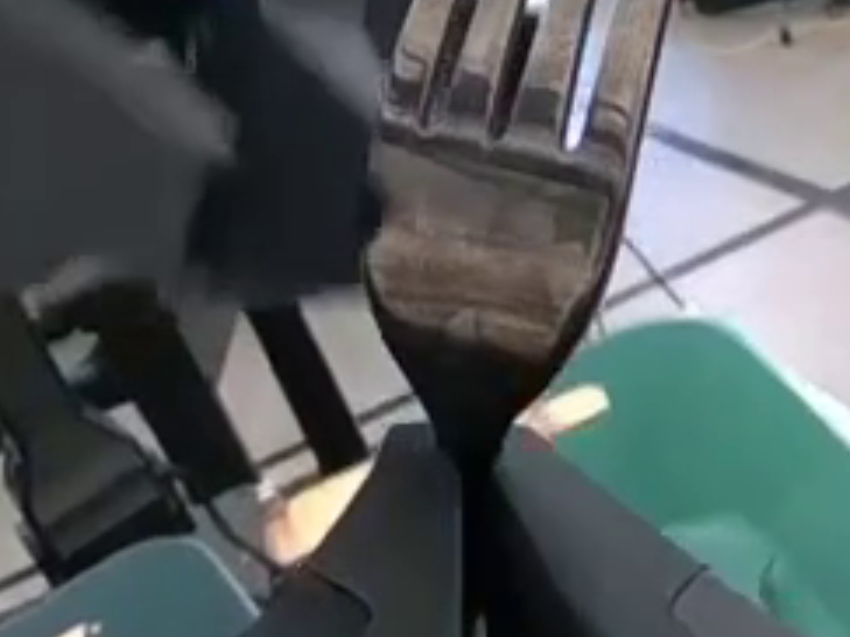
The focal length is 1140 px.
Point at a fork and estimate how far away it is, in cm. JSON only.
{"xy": [494, 246], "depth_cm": 9.5}
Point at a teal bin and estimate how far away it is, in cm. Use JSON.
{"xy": [711, 446], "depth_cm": 56.3}
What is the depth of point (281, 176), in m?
0.140
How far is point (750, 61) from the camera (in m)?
4.051
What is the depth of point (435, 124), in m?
0.097
